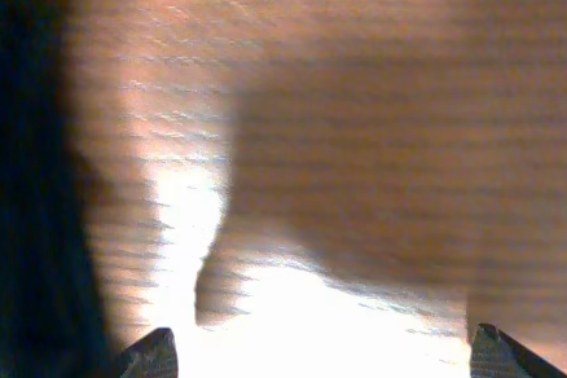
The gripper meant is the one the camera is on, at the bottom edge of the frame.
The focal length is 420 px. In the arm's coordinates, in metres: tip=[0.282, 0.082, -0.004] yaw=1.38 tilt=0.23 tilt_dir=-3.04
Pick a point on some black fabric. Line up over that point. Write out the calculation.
Black fabric: pixel (9, 333)
Going straight down, the gripper lands at: (323, 340)
Error right in the image: about -0.071 m
Error up in the image: about 0.006 m
Image right, in the arm's axes = (cos(yaw), sin(yaw)) = (cos(1.38), sin(1.38)) = (0.190, 0.982)
Image up, in the arm's axes = (-sin(yaw), cos(yaw)) = (-0.982, 0.190)
Move = error right * image right + error up * image up = -0.071 * (0.190, 0.982) + 0.006 * (-0.982, 0.190) = (-0.019, -0.069) m
Goal = tip + move = (0.282, 0.082) + (-0.019, -0.069) = (0.263, 0.013) m
Length of the move = sqrt((-0.019)^2 + (-0.069)^2) = 0.072 m
Lined up to begin with (within 0.02 m)? 0.072 >= 0.02, so no
